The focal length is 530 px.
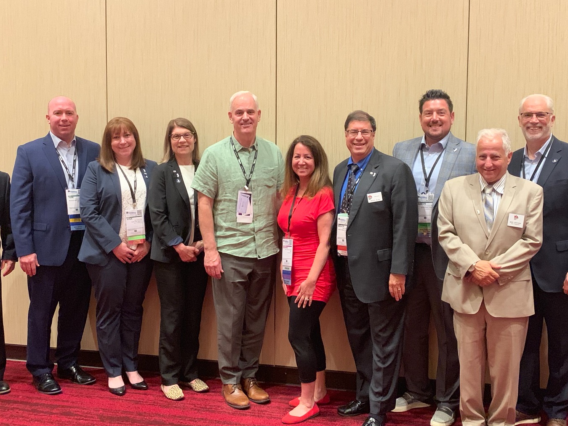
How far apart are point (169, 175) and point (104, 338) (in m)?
1.22

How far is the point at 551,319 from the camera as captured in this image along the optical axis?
2980 millimetres

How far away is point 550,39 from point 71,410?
384 centimetres

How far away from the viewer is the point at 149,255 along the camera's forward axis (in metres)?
3.74

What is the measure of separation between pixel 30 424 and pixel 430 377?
2518 millimetres

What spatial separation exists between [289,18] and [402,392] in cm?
269

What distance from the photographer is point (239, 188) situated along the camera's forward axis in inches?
133

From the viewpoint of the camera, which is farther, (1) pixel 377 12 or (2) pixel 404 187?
(1) pixel 377 12

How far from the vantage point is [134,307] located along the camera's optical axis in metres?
3.77

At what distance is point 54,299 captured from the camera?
385 cm

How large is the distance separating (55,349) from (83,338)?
0.85 ft

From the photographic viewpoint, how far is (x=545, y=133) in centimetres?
290

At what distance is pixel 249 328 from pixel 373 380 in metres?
0.90

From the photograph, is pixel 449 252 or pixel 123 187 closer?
pixel 449 252

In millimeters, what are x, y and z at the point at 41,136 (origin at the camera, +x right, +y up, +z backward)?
(-1923, 611, -4258)

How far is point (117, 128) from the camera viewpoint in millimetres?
3607

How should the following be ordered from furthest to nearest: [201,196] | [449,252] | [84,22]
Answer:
[84,22], [201,196], [449,252]

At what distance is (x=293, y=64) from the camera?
12.2 ft

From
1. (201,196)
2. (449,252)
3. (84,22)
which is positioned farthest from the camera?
(84,22)

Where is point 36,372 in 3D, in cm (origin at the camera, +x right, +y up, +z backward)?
(-171, -110, -379)

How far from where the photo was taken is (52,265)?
12.2 ft

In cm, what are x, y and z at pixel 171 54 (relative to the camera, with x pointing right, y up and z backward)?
(-84, 118, -394)
